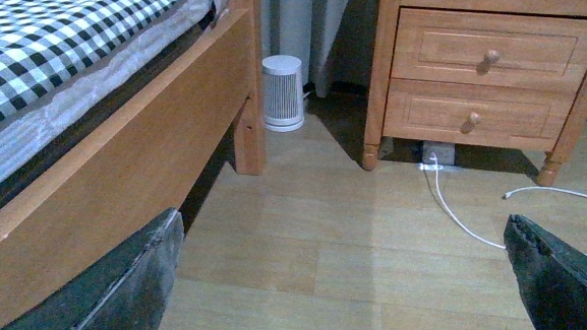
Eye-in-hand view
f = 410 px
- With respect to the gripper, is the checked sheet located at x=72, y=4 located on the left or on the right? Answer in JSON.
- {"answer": "left"}
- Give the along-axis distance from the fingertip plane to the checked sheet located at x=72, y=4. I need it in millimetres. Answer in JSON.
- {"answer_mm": 304}
